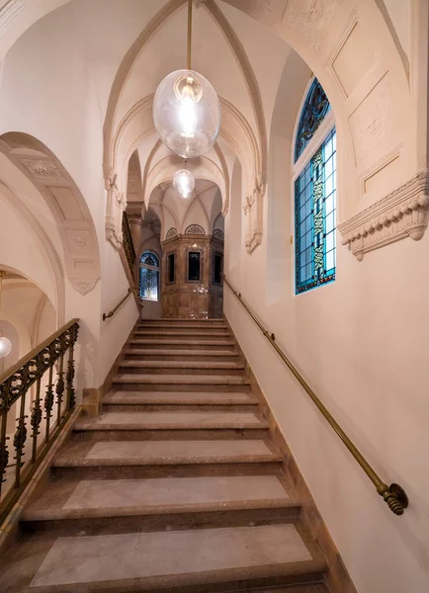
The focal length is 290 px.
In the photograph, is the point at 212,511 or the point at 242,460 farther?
the point at 242,460

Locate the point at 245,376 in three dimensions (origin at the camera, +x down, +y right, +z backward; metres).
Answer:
(1.06, 0.41, -3.81)

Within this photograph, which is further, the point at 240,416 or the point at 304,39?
the point at 240,416

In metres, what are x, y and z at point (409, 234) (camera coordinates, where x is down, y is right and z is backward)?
(-0.25, 0.80, -1.18)

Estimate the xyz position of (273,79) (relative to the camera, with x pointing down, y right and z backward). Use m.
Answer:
(-2.28, 0.62, -3.01)

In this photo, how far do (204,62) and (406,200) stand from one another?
3.28m

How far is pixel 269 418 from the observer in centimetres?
283

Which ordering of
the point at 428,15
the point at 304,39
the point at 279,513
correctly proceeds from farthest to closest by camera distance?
the point at 279,513 > the point at 304,39 > the point at 428,15

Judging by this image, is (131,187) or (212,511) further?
(131,187)

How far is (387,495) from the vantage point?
3.84ft

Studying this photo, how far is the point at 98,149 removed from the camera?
3.12 m

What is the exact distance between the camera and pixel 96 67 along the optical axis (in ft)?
9.53

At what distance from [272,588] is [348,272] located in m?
1.84

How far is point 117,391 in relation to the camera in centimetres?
341

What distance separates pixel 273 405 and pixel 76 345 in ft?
6.91

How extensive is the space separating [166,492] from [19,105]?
8.88 ft

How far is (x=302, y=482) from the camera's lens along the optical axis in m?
2.08

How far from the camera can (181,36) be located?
3021 mm

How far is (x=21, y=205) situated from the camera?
326 cm

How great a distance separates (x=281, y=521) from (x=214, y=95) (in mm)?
2914

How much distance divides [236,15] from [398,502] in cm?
398

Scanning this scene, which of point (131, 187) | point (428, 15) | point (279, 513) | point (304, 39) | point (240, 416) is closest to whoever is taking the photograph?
point (428, 15)

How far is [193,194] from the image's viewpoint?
8820mm
